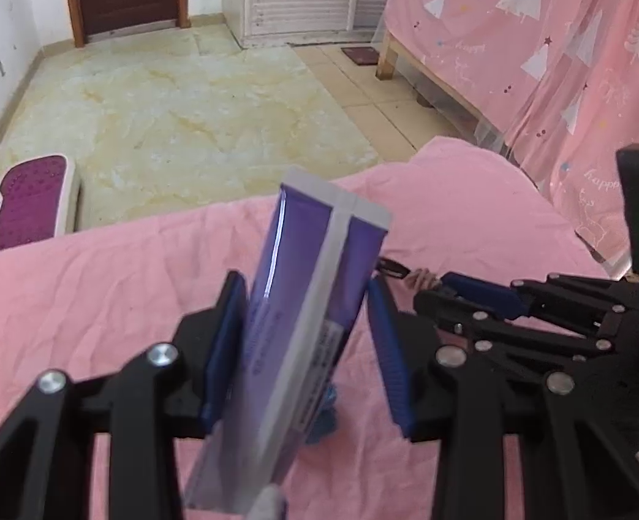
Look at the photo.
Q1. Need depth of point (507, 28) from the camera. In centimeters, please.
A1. 114.4 centimeters

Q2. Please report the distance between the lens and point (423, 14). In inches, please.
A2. 57.7 inches

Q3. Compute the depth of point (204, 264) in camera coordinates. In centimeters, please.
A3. 23.5 centimeters

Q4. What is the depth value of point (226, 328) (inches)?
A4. 3.7 inches

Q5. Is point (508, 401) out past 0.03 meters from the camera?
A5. yes

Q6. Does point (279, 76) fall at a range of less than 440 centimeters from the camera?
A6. yes

